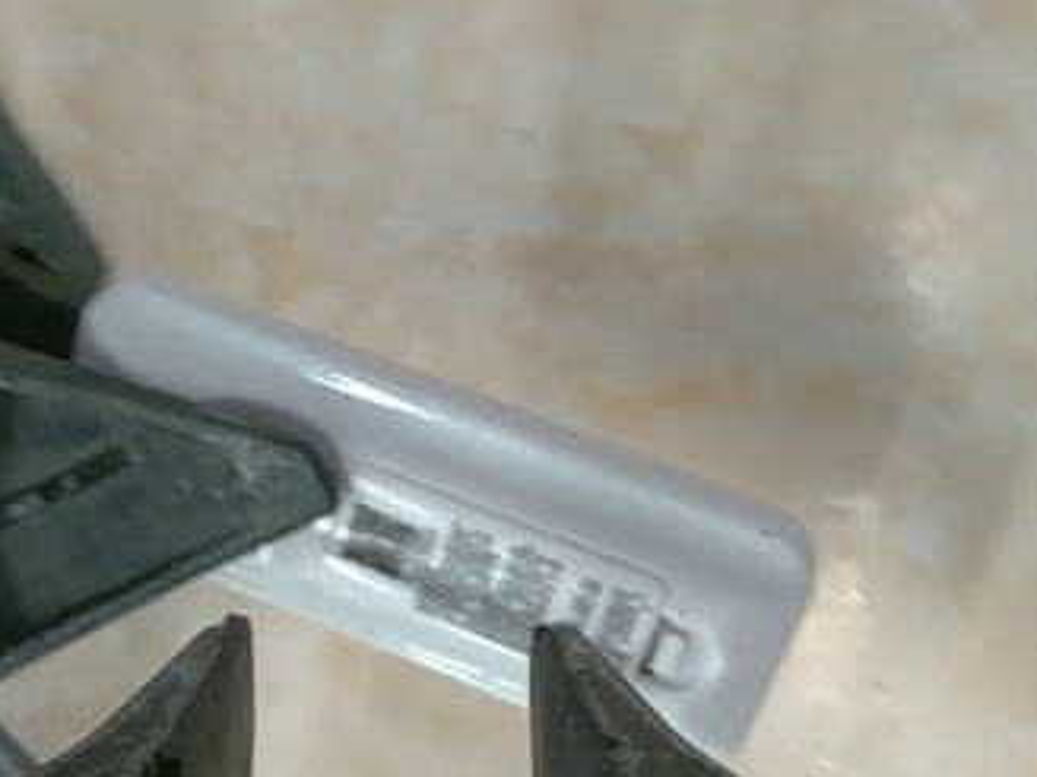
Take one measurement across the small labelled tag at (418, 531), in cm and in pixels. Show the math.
Actual size ≈ 4.7 cm
Edge pixels: (375, 645), (472, 390)
Apparent size = √((472 - 375)² + (645 - 390)²) = 273 px
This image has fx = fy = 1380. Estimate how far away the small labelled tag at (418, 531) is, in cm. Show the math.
Depth = focal length · actual size / apparent size = 1380 · 4.7 / 273 = 23.8 cm
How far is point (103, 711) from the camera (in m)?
0.527
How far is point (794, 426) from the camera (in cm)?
28.7
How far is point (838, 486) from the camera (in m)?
0.281
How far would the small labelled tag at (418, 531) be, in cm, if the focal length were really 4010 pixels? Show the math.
Depth = focal length · actual size / apparent size = 4010 · 4.7 / 273 = 69.0 cm
